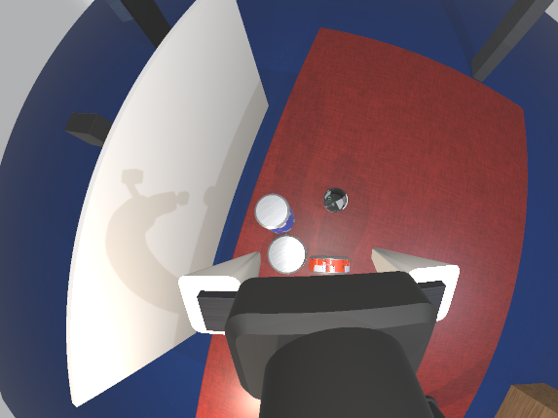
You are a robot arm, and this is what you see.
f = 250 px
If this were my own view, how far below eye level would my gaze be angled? Approx. 77 degrees.
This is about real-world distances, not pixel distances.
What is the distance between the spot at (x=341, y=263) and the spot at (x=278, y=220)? Approx. 14.8 centimeters.
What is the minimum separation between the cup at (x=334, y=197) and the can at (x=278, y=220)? Approx. 7.0 centimeters.
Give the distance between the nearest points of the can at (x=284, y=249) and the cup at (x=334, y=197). Approx. 8.9 centimeters.
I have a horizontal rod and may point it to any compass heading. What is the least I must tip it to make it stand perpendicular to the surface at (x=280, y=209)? Approx. 90 degrees.
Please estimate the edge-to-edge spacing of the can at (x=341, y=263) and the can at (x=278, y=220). Approx. 7.5 centimeters.
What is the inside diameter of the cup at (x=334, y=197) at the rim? Approx. 4.9 centimeters.
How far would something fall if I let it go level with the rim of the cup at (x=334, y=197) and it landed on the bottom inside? Approx. 3.6 centimeters.
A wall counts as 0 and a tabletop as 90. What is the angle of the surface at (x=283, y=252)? Approx. 90 degrees.
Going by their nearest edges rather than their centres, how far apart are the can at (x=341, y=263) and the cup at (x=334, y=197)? Approx. 9.5 centimeters.
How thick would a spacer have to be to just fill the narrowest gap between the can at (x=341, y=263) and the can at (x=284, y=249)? Approx. 0.7 centimeters.
